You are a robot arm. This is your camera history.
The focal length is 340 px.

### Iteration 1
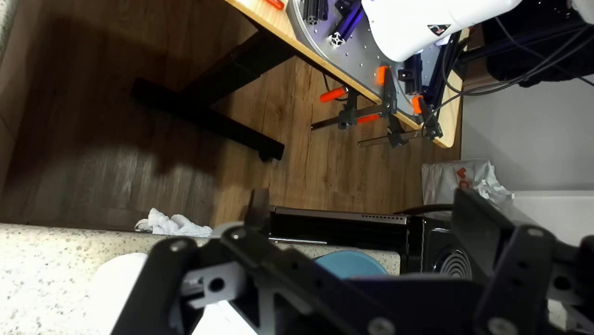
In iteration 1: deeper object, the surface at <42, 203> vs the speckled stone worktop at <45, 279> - The surface at <42, 203>.

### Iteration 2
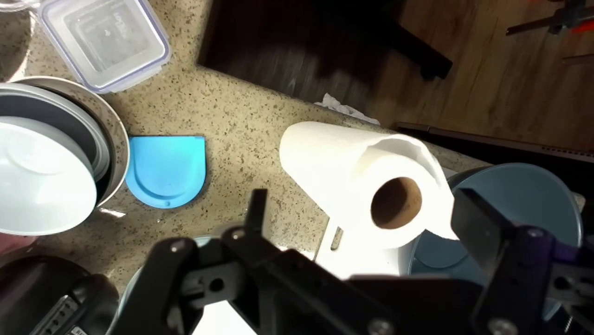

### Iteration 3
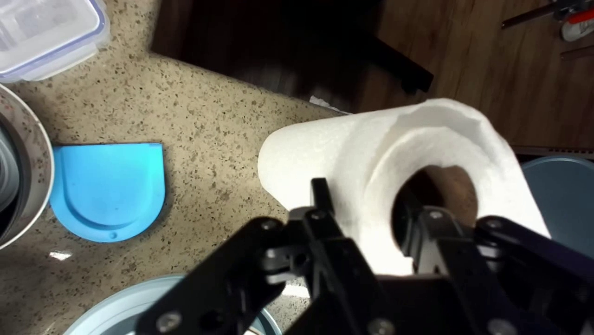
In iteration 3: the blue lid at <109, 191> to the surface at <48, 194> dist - 5.3 cm.
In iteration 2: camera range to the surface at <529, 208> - 54.6 cm.

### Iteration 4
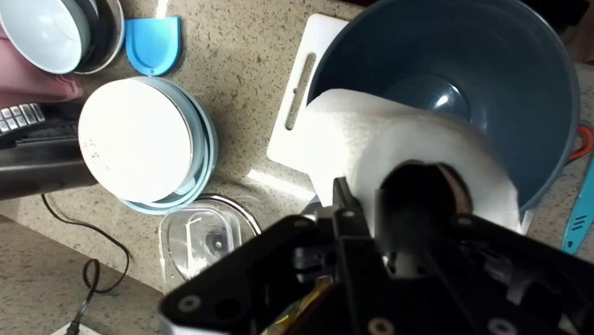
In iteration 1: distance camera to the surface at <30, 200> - 107.3 cm.
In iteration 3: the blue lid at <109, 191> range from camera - 35.9 cm.
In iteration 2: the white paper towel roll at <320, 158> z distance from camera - 31.8 cm.
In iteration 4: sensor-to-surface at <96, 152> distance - 51.6 cm.
